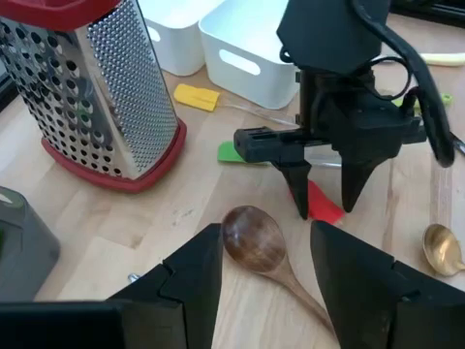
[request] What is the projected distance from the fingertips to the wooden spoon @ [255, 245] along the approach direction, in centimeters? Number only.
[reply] 16.1
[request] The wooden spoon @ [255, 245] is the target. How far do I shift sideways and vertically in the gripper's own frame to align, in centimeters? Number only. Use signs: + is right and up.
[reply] (0.8, -10.6)
